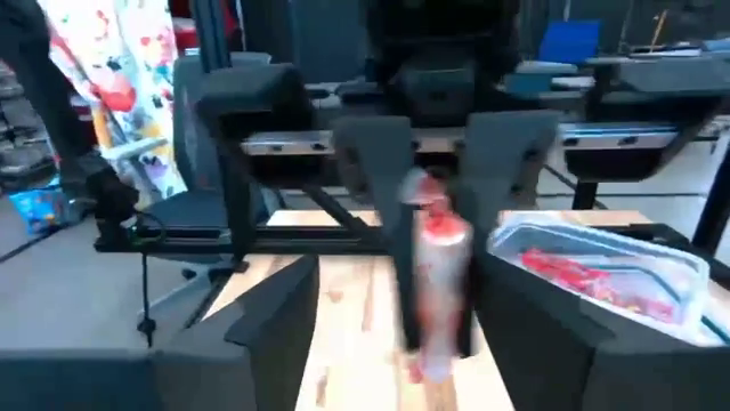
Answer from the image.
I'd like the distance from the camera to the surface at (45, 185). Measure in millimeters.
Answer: 2435 millimetres.
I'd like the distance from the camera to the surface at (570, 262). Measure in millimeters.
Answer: 509 millimetres.
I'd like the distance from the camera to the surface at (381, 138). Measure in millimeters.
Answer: 133 millimetres.
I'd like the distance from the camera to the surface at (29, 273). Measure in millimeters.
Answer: 1948 millimetres.
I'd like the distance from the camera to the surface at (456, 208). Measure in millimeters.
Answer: 114 millimetres.
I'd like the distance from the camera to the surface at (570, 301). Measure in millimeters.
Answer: 73 millimetres.
